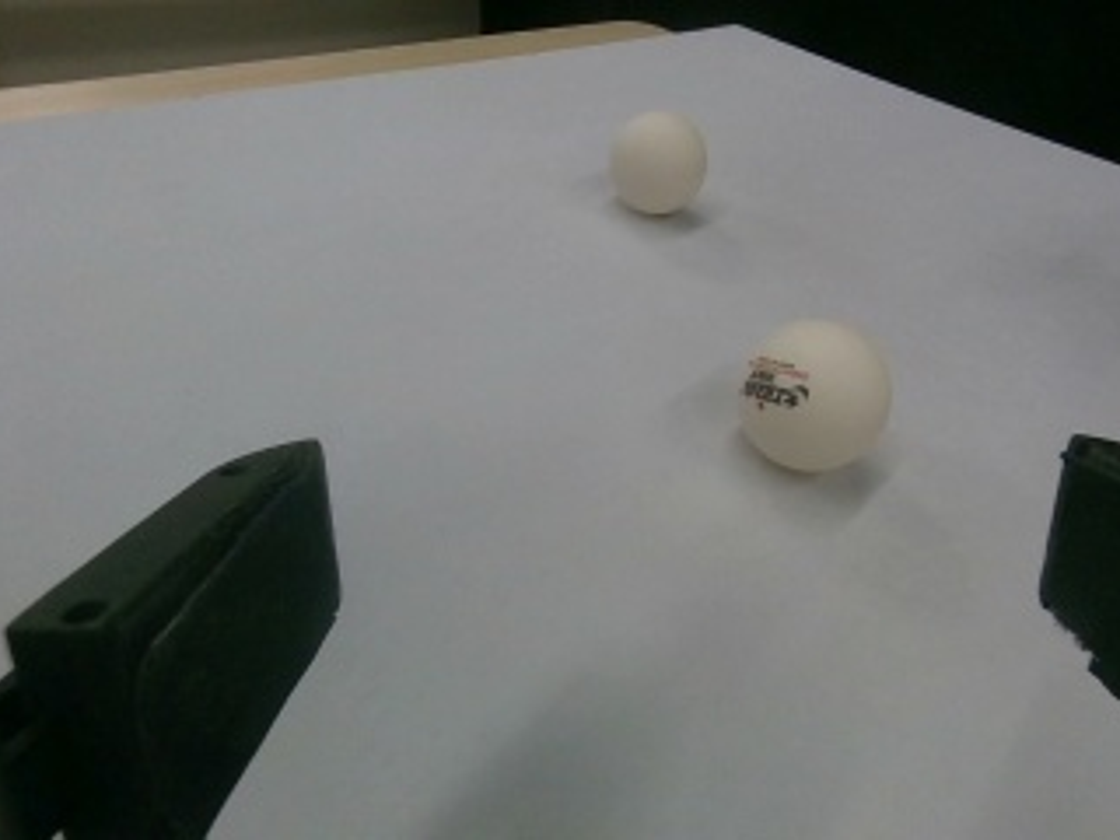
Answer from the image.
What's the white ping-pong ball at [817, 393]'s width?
37 mm

